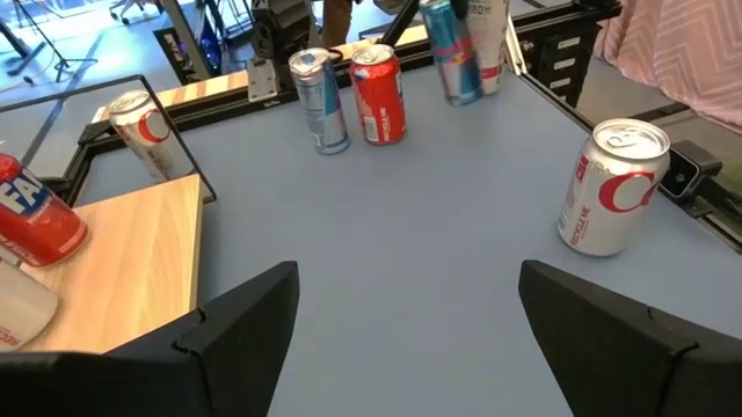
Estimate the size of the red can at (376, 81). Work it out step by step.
Actual span ≈ 13.0 cm
Opposite edges: (370, 46), (389, 144)
Span in the image = √((389 − 370)² + (144 − 46)²) = 100 px
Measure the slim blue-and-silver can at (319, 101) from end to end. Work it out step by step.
Actual span ≈ 13.9 cm
Opposite edges: (307, 50), (333, 153)
Span in the image = √((333 − 307)² + (153 − 50)²) = 106 px
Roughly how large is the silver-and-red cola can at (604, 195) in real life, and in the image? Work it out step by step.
Actual span ≈ 12.5 cm
Opposite edges: (577, 249), (643, 121)
Span in the image = √((643 − 577)² + (249 − 121)²) = 144 px
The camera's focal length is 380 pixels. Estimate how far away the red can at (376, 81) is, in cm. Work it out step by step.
Depth = focal length × actual span / span in the image = 380 × 13.0 / 100 = 49.4 cm
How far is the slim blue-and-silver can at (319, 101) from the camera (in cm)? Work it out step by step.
Depth = focal length × actual span / span in the image = 380 × 13.9 / 106 = 49.8 cm
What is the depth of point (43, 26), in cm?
348.7
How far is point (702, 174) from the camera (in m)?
0.36
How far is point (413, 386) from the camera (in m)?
0.31
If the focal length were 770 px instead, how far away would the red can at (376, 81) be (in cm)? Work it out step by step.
Depth = focal length × actual span / span in the image = 770 × 13.0 / 100 = 100.1 cm
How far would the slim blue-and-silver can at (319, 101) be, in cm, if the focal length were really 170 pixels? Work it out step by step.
Depth = focal length × actual span / span in the image = 170 × 13.9 / 106 = 22.3 cm
